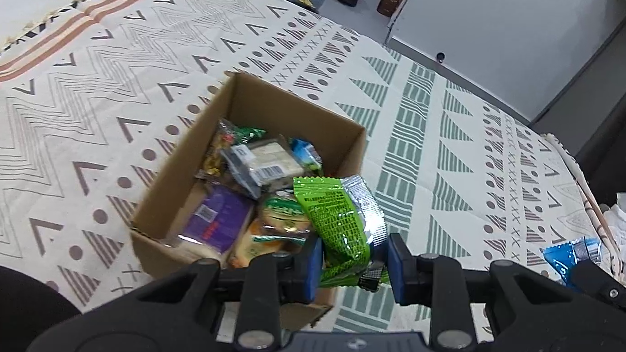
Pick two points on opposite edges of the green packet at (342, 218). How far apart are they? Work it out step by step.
Actual span ~ 5.2 cm
Endpoints: (331, 178), (363, 288)
Span in pixels = sqrt((363 - 331)**2 + (288 - 178)**2) = 115 px
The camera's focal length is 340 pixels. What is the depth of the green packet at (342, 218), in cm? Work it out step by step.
Distance from the camera = focal length * actual span / span in pixels = 340 * 5.2 / 115 = 15.4 cm
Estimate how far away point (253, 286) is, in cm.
8.0
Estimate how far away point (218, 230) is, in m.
0.25
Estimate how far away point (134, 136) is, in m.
0.33
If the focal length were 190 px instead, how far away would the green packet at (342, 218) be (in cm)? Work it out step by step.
Distance from the camera = focal length * actual span / span in pixels = 190 * 5.2 / 115 = 8.6 cm
